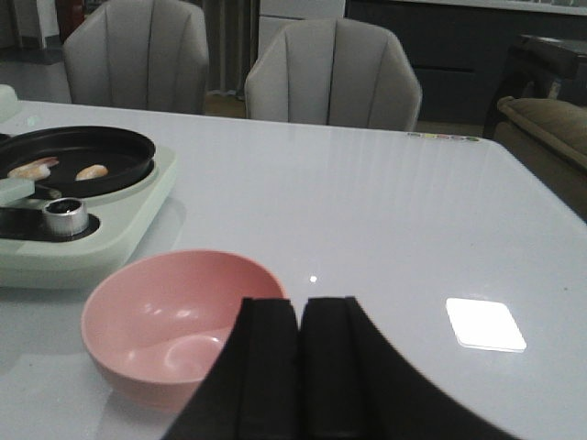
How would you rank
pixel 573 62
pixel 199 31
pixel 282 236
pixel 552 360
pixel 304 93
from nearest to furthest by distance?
pixel 552 360, pixel 282 236, pixel 304 93, pixel 199 31, pixel 573 62

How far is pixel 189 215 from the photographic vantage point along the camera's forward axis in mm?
544

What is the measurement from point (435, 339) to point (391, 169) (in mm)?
389

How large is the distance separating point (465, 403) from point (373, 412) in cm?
29.4

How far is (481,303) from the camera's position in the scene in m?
0.428

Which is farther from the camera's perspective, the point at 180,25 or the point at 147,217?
the point at 180,25

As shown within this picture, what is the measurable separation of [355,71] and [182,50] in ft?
1.970

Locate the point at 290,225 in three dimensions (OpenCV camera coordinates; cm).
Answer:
(-0.1, 2.0, 54.0)

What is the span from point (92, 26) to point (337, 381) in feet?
5.537

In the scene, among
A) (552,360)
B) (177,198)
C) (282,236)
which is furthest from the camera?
(177,198)

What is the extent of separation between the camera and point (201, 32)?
1.492 metres

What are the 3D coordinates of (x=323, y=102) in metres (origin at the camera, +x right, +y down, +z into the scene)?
(0.095, -0.315, 1.330)

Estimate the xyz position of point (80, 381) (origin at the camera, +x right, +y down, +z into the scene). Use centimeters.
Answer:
(-14.9, 12.2, 32.2)

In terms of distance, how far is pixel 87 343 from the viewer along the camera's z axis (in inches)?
10.82

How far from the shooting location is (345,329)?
0.099 meters

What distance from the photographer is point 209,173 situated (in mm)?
663

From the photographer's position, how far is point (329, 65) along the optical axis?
1318 mm

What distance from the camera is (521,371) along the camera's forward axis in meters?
0.354

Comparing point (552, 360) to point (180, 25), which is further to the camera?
point (180, 25)

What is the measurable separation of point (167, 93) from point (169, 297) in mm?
1349

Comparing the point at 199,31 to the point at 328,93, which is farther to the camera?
the point at 199,31

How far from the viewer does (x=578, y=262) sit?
504mm

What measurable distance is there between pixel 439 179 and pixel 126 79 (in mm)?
1267
